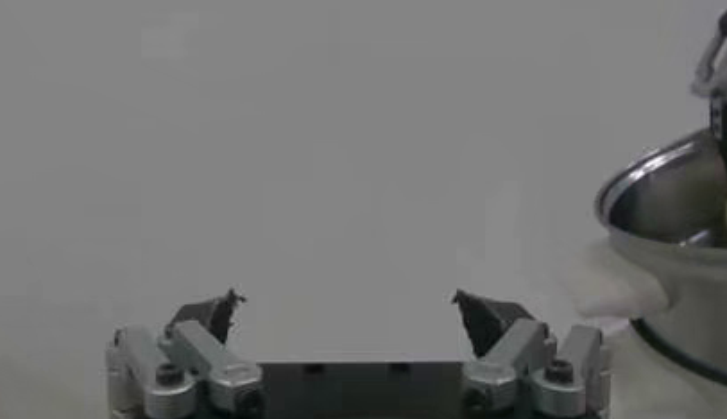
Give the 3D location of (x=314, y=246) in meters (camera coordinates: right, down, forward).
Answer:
(-0.057, 0.040, 0.662)

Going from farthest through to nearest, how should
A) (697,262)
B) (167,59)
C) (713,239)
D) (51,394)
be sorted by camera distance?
(51,394), (167,59), (713,239), (697,262)

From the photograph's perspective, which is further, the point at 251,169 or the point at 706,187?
the point at 251,169

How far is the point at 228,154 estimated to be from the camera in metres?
0.632

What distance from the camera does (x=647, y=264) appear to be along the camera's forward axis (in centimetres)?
33.2

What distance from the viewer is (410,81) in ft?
2.070

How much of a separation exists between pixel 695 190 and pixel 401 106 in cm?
28.6

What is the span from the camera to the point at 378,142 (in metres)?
0.642

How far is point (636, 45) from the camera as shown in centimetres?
64.2

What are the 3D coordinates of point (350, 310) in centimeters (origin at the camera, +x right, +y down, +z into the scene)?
(-1.7, 11.4, 68.4)

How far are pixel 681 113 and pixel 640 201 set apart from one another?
0.273 m

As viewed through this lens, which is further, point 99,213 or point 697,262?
point 99,213

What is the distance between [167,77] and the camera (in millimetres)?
610

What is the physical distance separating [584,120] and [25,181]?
0.615 meters

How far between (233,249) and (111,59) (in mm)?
244

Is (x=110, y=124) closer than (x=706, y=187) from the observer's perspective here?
No

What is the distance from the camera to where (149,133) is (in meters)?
0.620

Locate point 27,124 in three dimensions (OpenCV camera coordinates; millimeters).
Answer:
(-365, -92, 607)

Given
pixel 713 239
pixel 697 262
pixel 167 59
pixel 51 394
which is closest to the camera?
pixel 697 262

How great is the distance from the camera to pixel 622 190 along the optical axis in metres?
0.436

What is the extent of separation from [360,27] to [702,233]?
14.31 inches

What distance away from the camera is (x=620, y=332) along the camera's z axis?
40.4cm

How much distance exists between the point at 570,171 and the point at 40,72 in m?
0.585
